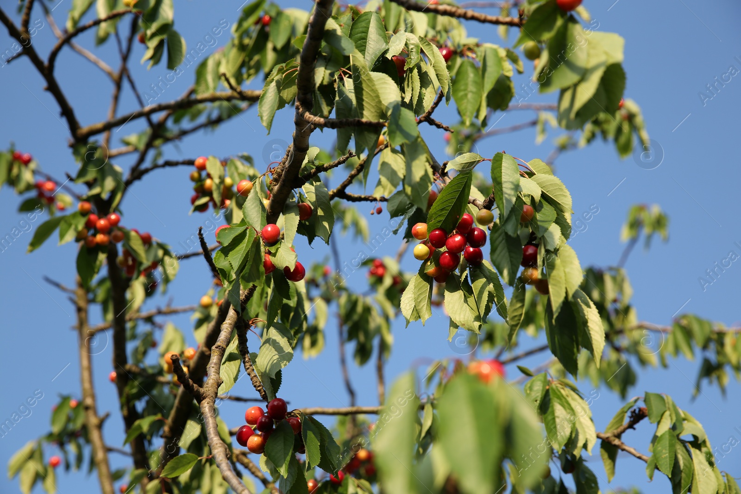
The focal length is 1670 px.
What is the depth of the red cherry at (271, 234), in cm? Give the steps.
Edge pixels: (270, 223), (270, 244)
Actual span ≈ 2.3 cm
Apparent span = 244 − 223 = 21 px
Depth = focal length × actual span / apparent span = 1670 × 2.3 / 21 = 182.9 cm
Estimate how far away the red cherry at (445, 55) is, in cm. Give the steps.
Edge pixels: (437, 48), (447, 62)
Actual span ≈ 2.3 cm
Apparent span = √((447 − 437)² + (62 − 48)²) = 17 px
Depth = focal length × actual span / apparent span = 1670 × 2.3 / 17 = 225.9 cm
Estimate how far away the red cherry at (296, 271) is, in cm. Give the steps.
Edge pixels: (285, 277), (304, 268)
Actual span ≈ 2.3 cm
Apparent span = √((304 − 285)² + (277 − 268)²) = 21 px
Depth = focal length × actual span / apparent span = 1670 × 2.3 / 21 = 182.9 cm
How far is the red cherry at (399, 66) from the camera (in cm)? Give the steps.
Edge pixels: (394, 55), (403, 76)
Actual span ≈ 2.5 cm
Apparent span = √((403 − 394)² + (76 − 55)²) = 23 px
Depth = focal length × actual span / apparent span = 1670 × 2.5 / 23 = 181.5 cm
